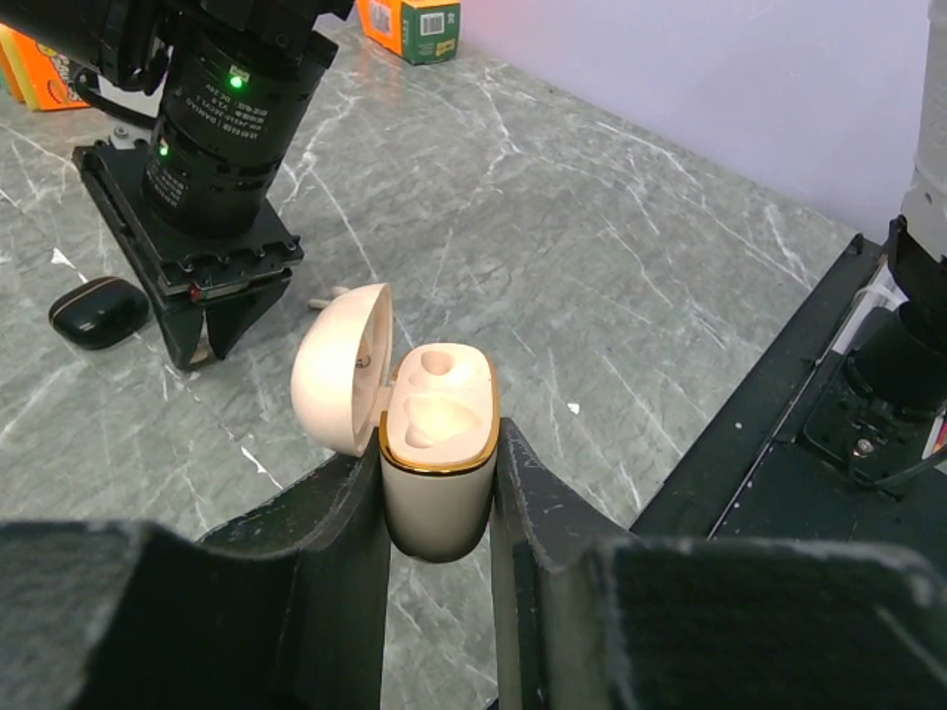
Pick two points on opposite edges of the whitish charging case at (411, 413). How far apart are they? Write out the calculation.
Real size ≈ 5.1 cm
Endpoints: (327, 307), (487, 509)
Apparent size = √((487 - 327)² + (509 - 307)²) = 258 px
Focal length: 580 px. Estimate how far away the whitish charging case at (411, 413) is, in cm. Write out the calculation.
Depth = focal length · real size / apparent size = 580 · 5.1 / 258 = 11.5 cm
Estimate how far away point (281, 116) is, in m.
0.24
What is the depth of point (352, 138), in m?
0.59
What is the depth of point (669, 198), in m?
0.59
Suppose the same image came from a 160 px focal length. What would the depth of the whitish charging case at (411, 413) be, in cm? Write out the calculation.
Depth = focal length · real size / apparent size = 160 · 5.1 / 258 = 3.2 cm
